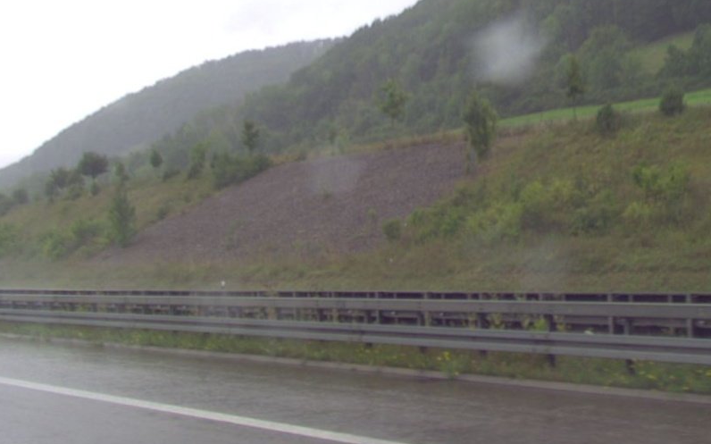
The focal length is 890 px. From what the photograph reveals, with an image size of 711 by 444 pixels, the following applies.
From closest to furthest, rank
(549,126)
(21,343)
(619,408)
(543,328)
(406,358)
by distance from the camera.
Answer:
(619,408)
(543,328)
(406,358)
(21,343)
(549,126)

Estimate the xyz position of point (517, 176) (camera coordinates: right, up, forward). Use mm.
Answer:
(10440, 2854, 56545)

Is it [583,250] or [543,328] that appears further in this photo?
[583,250]

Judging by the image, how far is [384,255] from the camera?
168ft

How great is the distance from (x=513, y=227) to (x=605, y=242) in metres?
5.90

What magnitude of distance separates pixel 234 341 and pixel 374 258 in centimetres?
3413

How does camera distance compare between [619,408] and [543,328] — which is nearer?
[619,408]

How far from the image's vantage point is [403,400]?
47.8 ft

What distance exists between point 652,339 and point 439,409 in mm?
3974

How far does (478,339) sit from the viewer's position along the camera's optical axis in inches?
520

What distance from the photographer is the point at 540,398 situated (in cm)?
1230

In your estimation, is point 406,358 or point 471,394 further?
point 406,358

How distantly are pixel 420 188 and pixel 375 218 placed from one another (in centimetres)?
454

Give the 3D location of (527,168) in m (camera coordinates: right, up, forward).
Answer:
(11.22, 3.41, 57.22)

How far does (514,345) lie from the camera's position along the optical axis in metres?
12.8

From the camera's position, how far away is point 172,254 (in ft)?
258

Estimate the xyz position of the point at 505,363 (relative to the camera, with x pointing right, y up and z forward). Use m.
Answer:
(2.28, -2.08, 13.28)

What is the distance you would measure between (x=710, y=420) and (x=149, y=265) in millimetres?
70859

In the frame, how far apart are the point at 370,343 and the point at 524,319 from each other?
2.73m

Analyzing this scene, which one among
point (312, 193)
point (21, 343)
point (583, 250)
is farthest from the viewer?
point (312, 193)

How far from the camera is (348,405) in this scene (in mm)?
15246

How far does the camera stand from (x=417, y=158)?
74056mm

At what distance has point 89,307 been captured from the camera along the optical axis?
24948 mm
